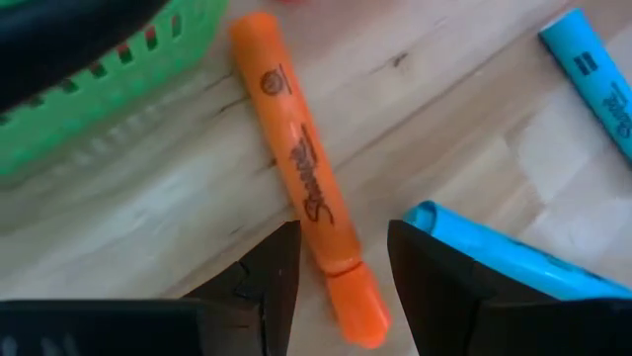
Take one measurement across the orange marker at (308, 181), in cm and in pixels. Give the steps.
True size ≈ 1.6 cm
Endpoints: (287, 190), (331, 173)
Apparent size = √((331 − 287)² + (190 − 173)²) = 47 px
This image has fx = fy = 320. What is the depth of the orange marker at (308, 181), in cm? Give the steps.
Depth = focal length × true size / apparent size = 320 × 1.6 / 47 = 10.9 cm
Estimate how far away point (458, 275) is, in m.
0.067
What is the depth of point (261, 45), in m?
0.109
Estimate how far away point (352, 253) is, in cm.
10.9
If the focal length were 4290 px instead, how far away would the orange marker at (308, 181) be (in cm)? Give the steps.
Depth = focal length × true size / apparent size = 4290 × 1.6 / 47 = 146.0 cm
